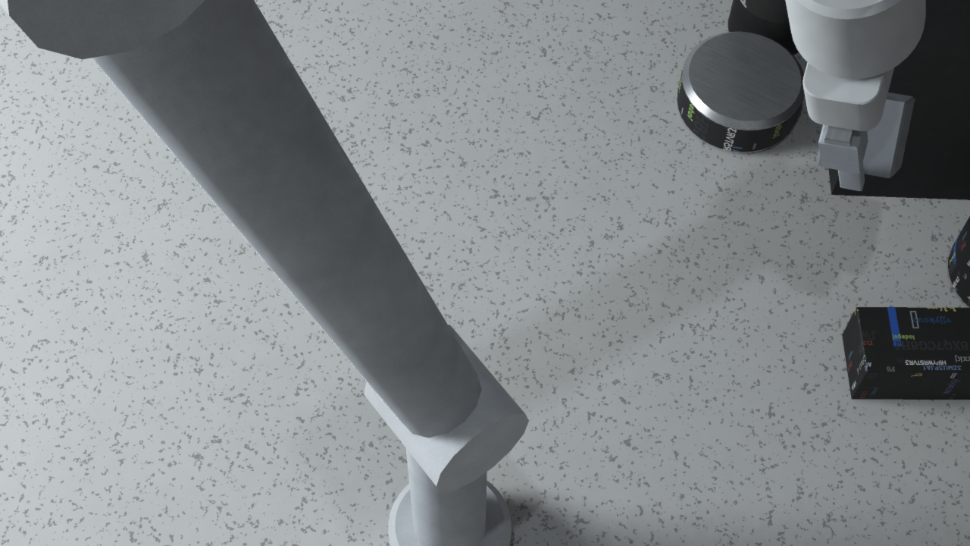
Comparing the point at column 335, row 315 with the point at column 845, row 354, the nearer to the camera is the point at column 335, row 315.
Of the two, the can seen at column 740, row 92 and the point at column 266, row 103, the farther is the can seen at column 740, row 92.
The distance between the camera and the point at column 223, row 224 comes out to 92.7 cm.
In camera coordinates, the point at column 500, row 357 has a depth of 87.9 cm.
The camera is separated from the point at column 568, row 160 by 95.6 cm.
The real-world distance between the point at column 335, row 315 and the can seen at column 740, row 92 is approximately 53.6 cm.
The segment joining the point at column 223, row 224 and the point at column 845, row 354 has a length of 41.5 cm.
